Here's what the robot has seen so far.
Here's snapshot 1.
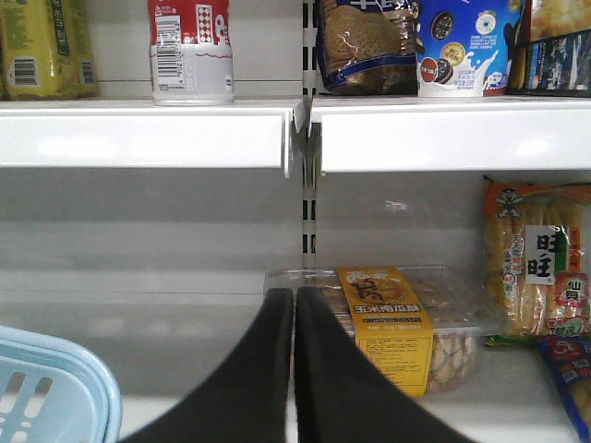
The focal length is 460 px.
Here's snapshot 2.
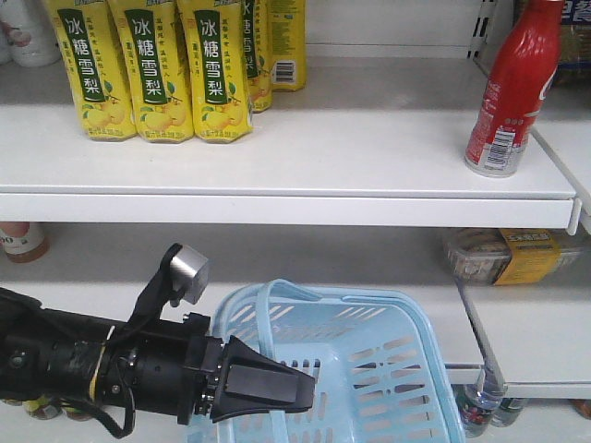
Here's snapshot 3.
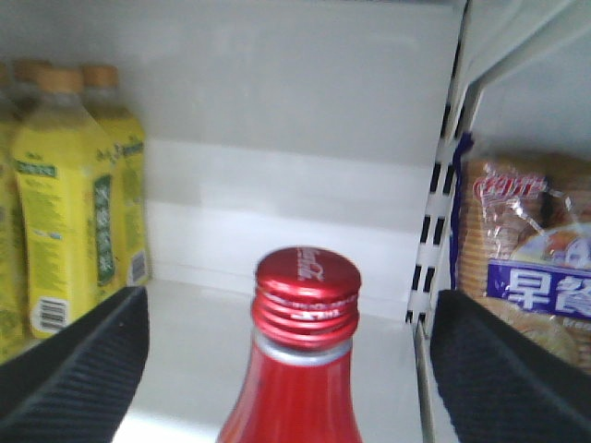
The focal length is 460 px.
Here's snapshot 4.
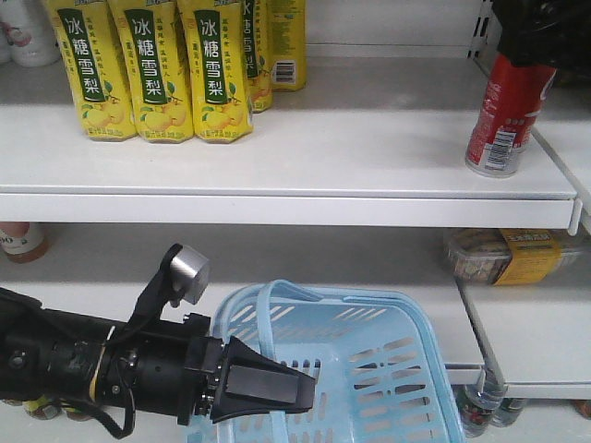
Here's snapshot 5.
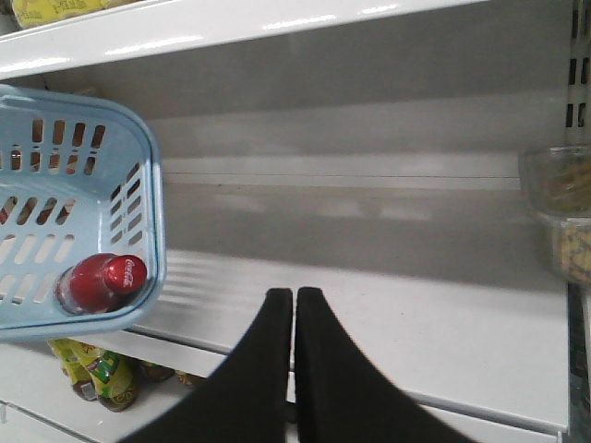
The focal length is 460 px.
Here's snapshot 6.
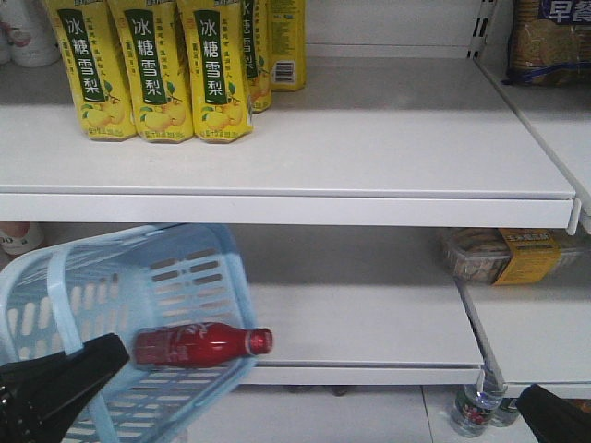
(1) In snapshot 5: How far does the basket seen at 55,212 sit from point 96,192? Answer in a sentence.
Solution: The actual distance between point 96,192 and the basket seen at 55,212 is close to 59 mm.
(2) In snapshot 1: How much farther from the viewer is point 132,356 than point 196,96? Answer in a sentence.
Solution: With point 196,96 set to zero depth, point 132,356 sits at 270 mm.
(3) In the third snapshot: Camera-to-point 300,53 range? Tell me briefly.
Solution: Point 300,53 appears at a camera distance of 384 mm.
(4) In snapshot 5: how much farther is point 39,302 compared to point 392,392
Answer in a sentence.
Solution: The front-to-back separation from point 392,392 back to point 39,302 is 410 mm.
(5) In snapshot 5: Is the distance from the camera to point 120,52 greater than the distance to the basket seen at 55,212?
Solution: no
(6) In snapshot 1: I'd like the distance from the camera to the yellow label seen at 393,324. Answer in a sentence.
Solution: The yellow label seen at 393,324 lies at roughly 418 mm from the camera.
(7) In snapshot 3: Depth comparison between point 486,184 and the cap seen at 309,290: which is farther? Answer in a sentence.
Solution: Of point 486,184 and the cap seen at 309,290, the more remote from the camera is point 486,184.
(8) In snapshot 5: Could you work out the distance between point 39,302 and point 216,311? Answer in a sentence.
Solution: The direct distance between point 39,302 and point 216,311 works out to 186 mm.
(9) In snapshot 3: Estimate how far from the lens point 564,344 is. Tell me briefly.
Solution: The camera's distance to point 564,344 comes out to 311 mm.
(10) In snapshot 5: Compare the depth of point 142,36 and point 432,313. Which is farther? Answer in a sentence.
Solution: Checking point 142,36 against point 432,313, the farther from the camera turns out to be point 432,313.
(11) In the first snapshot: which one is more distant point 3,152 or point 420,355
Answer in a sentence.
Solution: Comparing point 420,355 and point 3,152, the more distant object is point 420,355.
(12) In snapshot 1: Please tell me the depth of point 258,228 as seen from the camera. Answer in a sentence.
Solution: From the look of it, point 258,228 is 619 mm from the camera.
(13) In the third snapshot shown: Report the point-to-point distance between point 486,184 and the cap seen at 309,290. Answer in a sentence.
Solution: Measured in 3D, the distance from point 486,184 to the cap seen at 309,290 is 261 mm.
